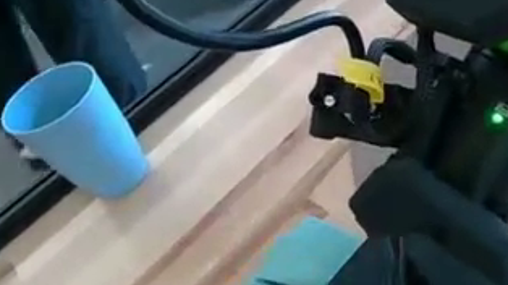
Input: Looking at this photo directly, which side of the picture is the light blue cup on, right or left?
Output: Left
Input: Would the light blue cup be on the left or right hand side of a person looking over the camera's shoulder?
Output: Left
